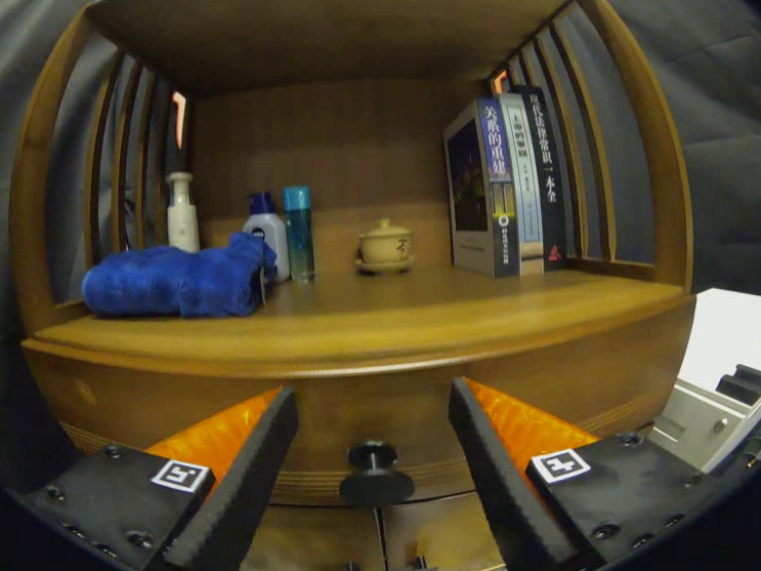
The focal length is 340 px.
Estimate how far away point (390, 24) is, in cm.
31.8
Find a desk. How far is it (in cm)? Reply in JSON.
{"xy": [420, 314], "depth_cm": 23.6}
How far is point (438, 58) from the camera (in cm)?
41.6
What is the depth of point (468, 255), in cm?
43.8
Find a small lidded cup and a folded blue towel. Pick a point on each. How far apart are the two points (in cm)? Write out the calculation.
Small lidded cup: pixel (384, 244), depth ≈ 42.8 cm
Folded blue towel: pixel (175, 280), depth ≈ 22.6 cm
Gap across the image ≈ 17.1 cm
Depth gap = 42.8 - 22.6 = 20.2 cm
Distance = √(gap across the image² + depth gap²) = √(17.1² + 20.2²) = 26.5 cm
